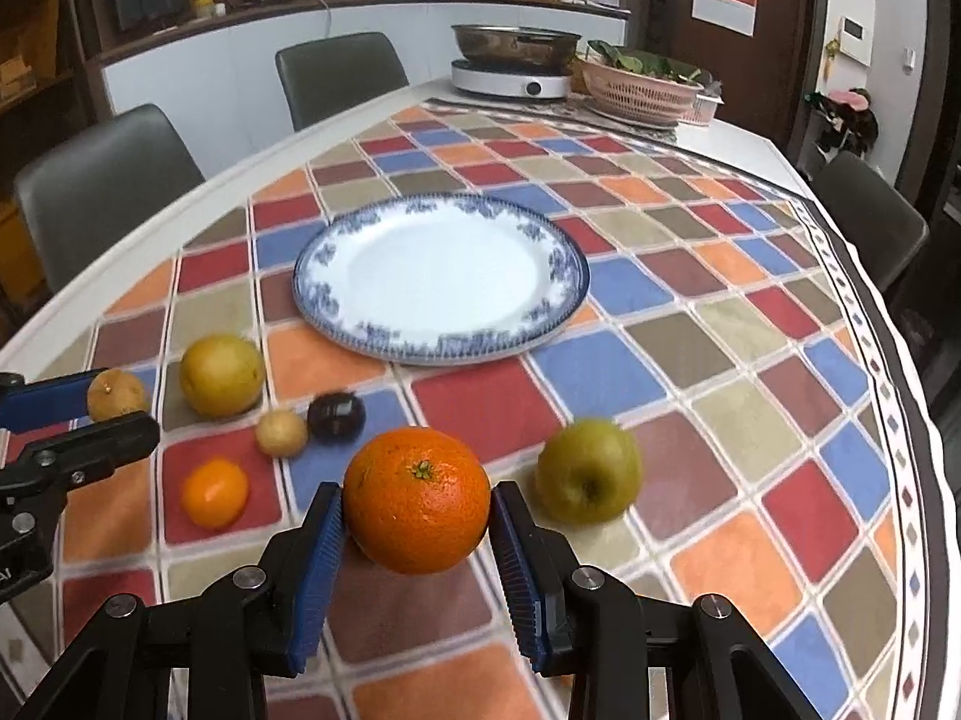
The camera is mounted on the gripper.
<question>An arrow in the image starts at the small tan fruit at 281,433 and ends at the green apple at 589,469. Ignoring vertical movement, which way does it point, left or right?
(A) right (B) left</question>
<answer>A</answer>
<question>In an upside-down mirrored copy of this picture, flipped only top to bottom, which half holds the part of the pink basket at 639,86: left or right?
(A) right (B) left</question>
<answer>A</answer>
<question>Were the green apple at 589,469 and the dark plum at 337,415 swapped, would the camera then see the dark plum at 337,415 to the left or right of the green apple at 589,469?
(A) left (B) right</question>
<answer>B</answer>
<question>For a narrow frame that holds only half the photo, right or left, which half should go in so the yellow pear at 223,375 is excluded?
(A) right (B) left</question>
<answer>A</answer>
